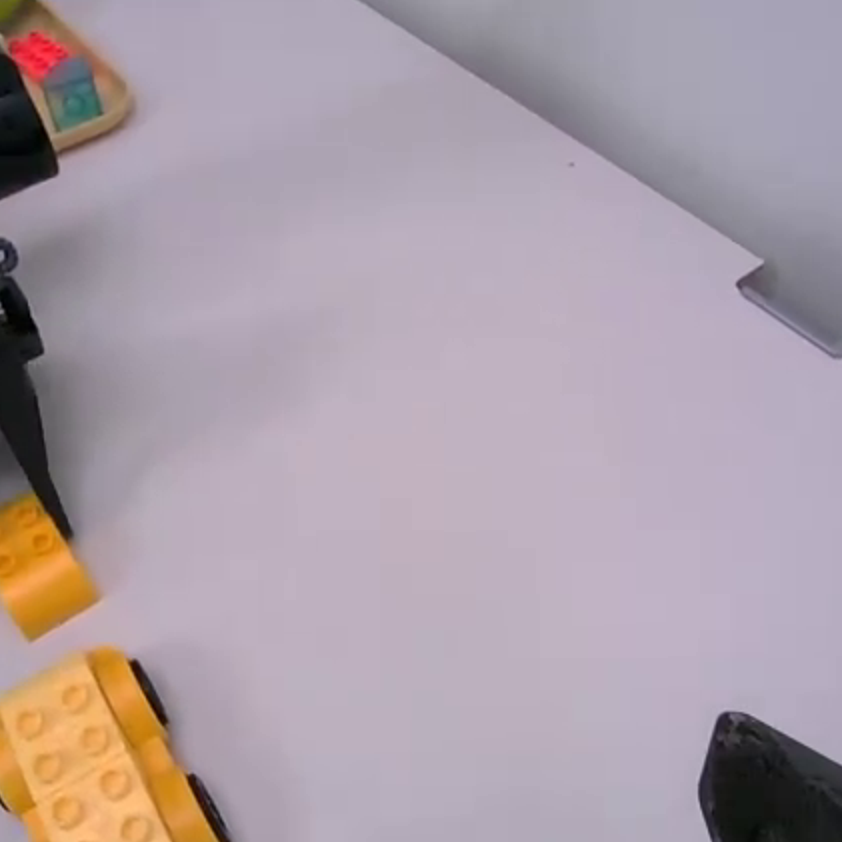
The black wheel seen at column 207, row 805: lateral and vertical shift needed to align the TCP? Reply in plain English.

Move 3.8 cm left and 13.7 cm down.

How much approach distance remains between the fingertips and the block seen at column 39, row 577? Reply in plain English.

Close to 18.8 cm.

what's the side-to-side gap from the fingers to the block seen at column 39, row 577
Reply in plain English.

Estimate: 11.1 cm left.

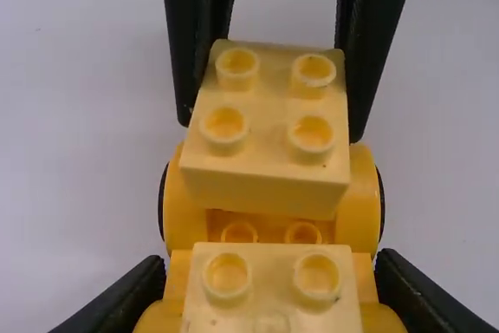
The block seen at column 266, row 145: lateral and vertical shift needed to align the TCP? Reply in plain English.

Move 0.1 cm left and 4.3 cm up.

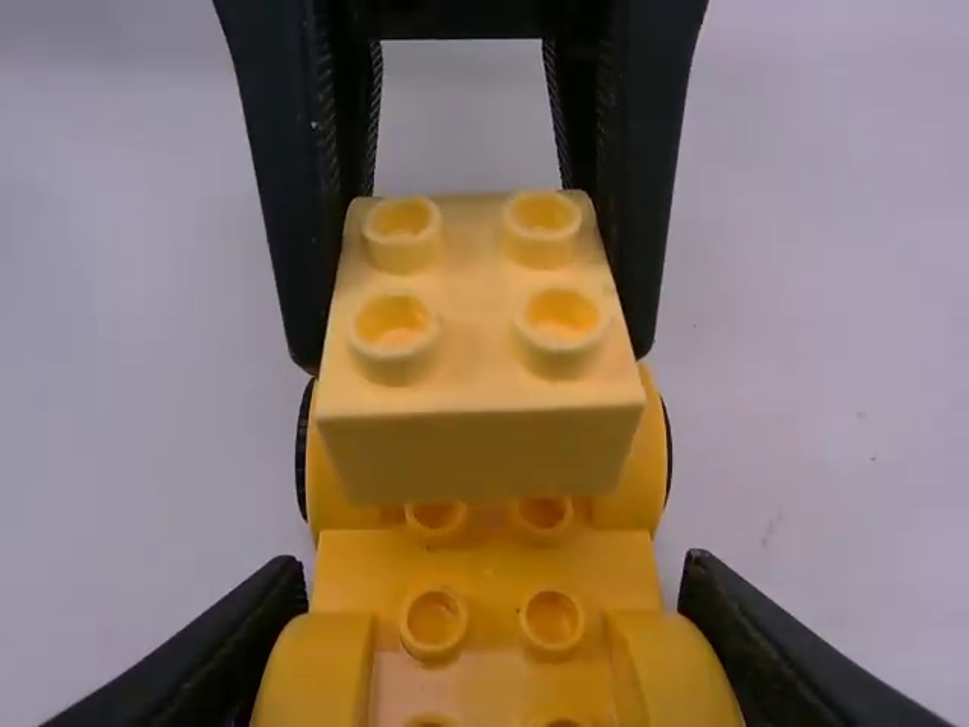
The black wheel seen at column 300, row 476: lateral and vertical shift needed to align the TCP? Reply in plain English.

Move 3.1 cm left and 1.6 cm up.

